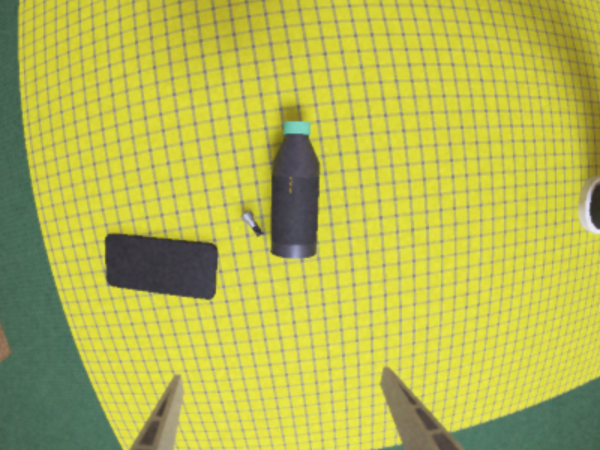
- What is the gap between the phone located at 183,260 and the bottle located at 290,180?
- 68 mm
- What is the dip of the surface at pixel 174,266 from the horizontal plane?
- 0 degrees
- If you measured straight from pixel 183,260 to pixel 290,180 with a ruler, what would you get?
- 169 mm
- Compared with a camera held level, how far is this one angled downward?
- 79 degrees
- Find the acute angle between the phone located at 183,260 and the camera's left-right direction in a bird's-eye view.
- 6 degrees
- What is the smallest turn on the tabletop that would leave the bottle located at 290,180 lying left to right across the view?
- 88 degrees
